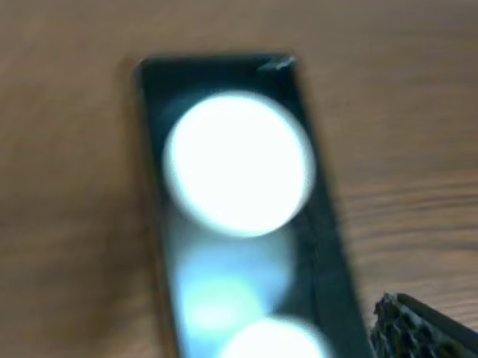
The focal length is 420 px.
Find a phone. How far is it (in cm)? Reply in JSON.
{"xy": [269, 336], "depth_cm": 14.1}
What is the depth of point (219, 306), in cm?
14.1
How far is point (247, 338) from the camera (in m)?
0.140
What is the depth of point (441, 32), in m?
0.217
